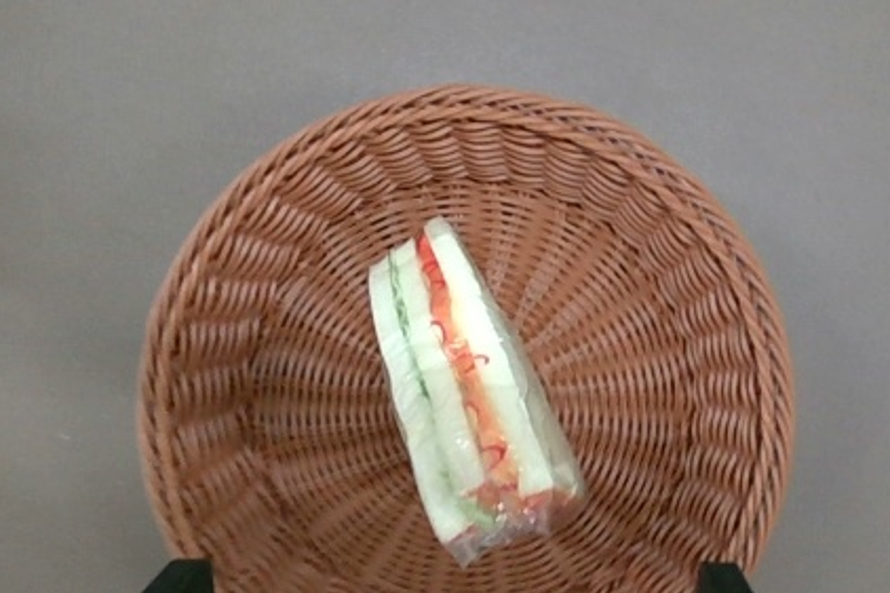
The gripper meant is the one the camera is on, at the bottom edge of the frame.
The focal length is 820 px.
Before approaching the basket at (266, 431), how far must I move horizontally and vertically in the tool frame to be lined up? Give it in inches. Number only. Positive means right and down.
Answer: -4.5, 1.9
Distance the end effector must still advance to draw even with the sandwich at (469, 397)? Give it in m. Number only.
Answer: 0.153
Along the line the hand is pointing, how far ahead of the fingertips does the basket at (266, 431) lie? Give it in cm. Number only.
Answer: 24.2
